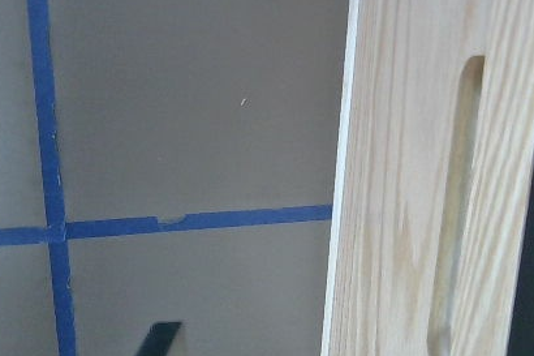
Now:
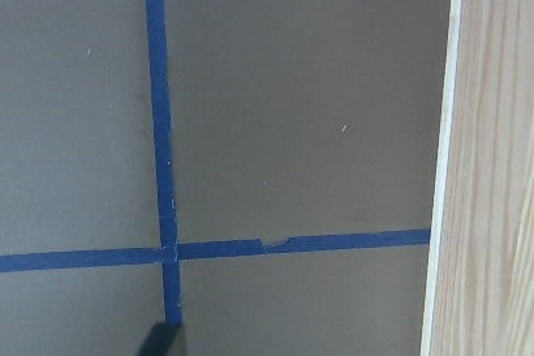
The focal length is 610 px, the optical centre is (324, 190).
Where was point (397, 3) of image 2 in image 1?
out of view
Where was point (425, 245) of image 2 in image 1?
[326, 221]
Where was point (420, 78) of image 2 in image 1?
[320, 52]
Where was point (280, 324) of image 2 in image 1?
[179, 303]
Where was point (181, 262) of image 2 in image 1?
[70, 242]
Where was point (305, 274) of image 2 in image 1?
[204, 252]
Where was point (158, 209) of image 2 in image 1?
[43, 185]
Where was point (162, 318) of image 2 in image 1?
[50, 301]
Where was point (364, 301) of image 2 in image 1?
[265, 278]
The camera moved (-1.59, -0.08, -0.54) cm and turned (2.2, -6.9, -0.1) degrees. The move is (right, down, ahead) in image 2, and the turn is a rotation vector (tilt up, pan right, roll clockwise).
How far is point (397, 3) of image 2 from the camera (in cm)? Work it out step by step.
Same point in image 1: out of view, so can't triangulate
Depth ≈ 35.7 cm
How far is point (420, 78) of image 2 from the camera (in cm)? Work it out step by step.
Same point in image 1: (320, 52)
Lens distortion: small
Corrected for the turn = (320, 52) rotated by (-2.2, 6.9, 0.1) degrees = (394, 76)
Disparity in x = 394 - 420 = -26 px
Pixels from centre = 394 - 324 = 70 px
Depth = (focal length * move right - pixels from centre * move ahead) / disparity = (610 * (-1.59) - 70 * (-0.54)) / (-26) = (-969.9 - (-37.8)) / (-26) = -932.1 / (-26) = 35.9 cm
